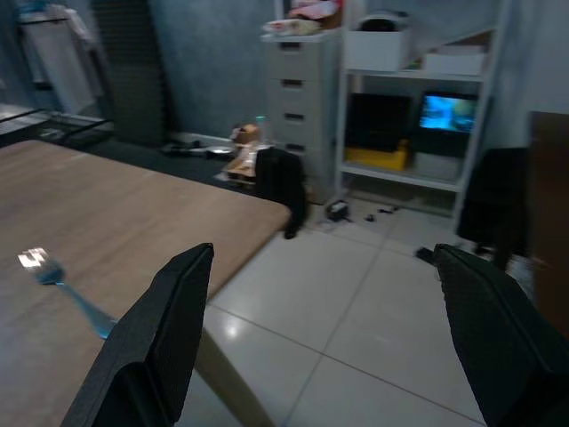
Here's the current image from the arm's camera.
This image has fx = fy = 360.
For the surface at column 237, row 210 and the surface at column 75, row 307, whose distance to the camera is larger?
the surface at column 237, row 210

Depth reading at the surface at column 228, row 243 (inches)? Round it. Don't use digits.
fifteen inches

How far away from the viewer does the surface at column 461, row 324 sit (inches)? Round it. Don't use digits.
four inches

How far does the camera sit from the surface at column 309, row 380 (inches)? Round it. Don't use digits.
thirty-nine inches

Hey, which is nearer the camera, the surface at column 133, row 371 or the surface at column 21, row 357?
the surface at column 133, row 371

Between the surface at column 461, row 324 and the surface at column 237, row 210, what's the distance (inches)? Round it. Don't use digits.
fourteen inches

